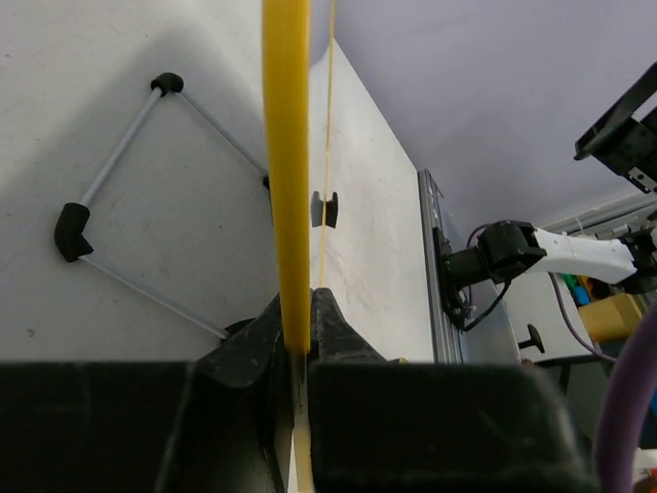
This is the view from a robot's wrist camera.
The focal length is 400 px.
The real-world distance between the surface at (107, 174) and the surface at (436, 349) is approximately 17.8 inches.
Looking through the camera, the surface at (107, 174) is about 8.0 inches away.
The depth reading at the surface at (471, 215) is 38.3 inches.
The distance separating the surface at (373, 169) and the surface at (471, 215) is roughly 19.0 inches.
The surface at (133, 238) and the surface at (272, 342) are 5.6 inches apart.
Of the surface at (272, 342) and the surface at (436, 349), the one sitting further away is the surface at (436, 349).
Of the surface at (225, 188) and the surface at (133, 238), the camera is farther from the surface at (225, 188).
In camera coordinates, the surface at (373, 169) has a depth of 23.2 inches.
